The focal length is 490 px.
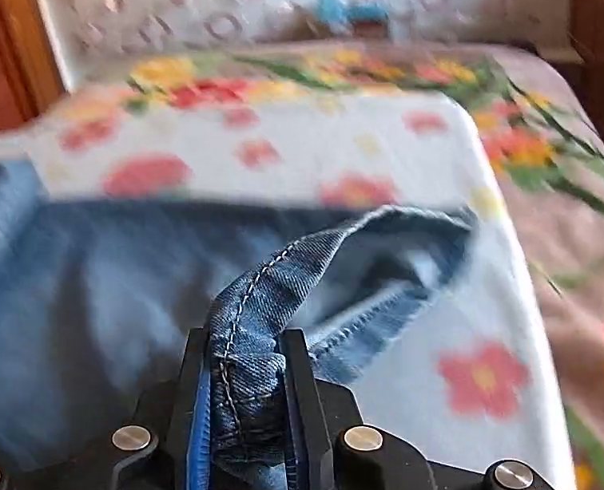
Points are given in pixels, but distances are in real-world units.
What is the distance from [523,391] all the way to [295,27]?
2.046 m

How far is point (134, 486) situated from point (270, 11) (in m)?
2.153

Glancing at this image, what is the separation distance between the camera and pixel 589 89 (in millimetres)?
1688

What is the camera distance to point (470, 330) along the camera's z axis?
0.236 meters

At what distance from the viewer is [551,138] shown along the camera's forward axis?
0.888 meters

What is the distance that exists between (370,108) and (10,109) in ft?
4.009

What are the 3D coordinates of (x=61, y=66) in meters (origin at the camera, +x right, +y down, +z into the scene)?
(-1.163, -0.876, 2.154)

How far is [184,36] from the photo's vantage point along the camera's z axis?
205.3cm

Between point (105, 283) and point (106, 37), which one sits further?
point (106, 37)

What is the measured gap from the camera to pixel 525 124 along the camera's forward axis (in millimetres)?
943

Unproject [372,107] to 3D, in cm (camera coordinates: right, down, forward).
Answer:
(6.5, -12.1, 43.5)

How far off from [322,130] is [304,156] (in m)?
0.044

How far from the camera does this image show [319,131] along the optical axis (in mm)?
414

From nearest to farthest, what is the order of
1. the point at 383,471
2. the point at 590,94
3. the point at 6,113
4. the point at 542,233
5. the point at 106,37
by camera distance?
the point at 383,471 → the point at 542,233 → the point at 6,113 → the point at 590,94 → the point at 106,37

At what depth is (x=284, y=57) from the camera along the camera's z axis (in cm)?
139.7

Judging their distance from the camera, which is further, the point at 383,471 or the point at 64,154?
the point at 64,154

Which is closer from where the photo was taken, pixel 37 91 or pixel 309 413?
pixel 309 413

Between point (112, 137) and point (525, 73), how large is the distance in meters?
1.085

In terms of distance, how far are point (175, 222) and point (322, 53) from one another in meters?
1.234

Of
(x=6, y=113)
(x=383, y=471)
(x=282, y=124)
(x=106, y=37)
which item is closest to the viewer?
(x=383, y=471)

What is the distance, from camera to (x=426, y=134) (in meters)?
0.389

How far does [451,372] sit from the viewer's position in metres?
0.219

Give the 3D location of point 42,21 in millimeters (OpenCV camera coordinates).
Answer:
(-1201, -1061, 1981)
